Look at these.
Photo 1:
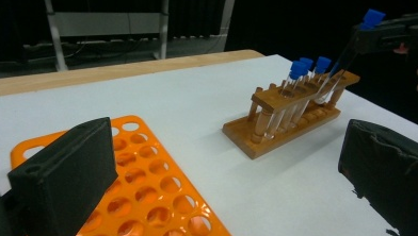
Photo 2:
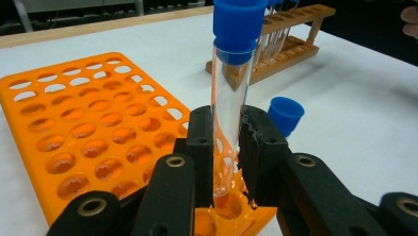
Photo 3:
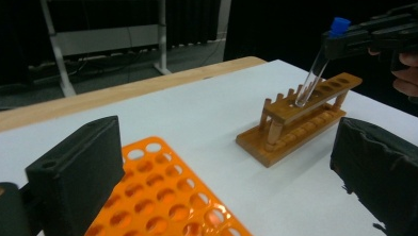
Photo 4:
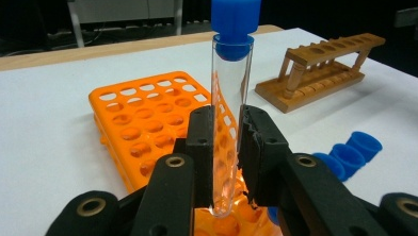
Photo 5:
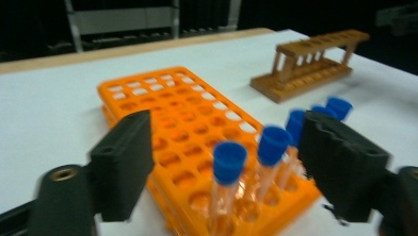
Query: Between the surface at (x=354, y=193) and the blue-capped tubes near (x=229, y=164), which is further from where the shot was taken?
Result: the blue-capped tubes near (x=229, y=164)
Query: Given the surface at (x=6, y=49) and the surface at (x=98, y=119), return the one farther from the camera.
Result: the surface at (x=6, y=49)
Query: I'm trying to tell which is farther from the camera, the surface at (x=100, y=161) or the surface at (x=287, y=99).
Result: the surface at (x=287, y=99)
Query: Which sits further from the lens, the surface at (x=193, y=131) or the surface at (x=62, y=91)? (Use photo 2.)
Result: the surface at (x=62, y=91)
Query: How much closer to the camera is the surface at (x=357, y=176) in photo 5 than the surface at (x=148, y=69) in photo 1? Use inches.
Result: 17.9 inches
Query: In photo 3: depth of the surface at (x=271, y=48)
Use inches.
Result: 53.5 inches
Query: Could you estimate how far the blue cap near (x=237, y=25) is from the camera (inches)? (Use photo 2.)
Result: 2.4 inches
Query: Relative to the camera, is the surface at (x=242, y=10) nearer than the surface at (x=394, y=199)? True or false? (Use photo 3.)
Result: false
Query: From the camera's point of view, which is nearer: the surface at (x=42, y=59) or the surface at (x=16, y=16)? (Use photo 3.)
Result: the surface at (x=16, y=16)
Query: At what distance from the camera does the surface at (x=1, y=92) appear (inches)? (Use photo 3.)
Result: 59.9 inches
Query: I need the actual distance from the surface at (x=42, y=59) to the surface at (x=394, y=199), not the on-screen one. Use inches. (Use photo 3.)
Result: 91.4 inches
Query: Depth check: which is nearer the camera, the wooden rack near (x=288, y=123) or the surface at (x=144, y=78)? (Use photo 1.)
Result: the wooden rack near (x=288, y=123)
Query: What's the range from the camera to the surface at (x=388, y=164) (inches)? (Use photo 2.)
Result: 10.2 inches
